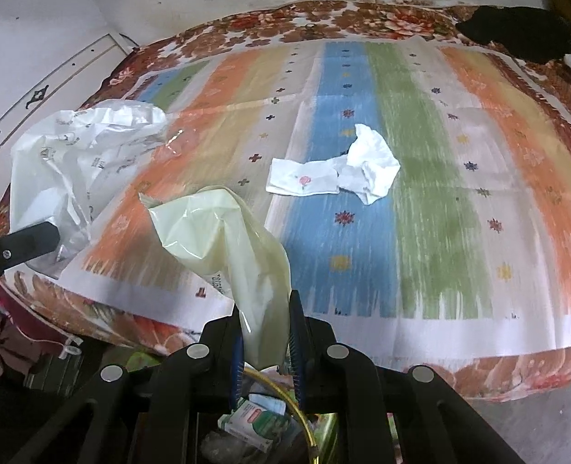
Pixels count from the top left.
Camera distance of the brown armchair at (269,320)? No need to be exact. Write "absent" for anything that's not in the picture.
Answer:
absent
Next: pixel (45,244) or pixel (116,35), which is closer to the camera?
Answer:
Pixel (45,244) is nearer the lens.
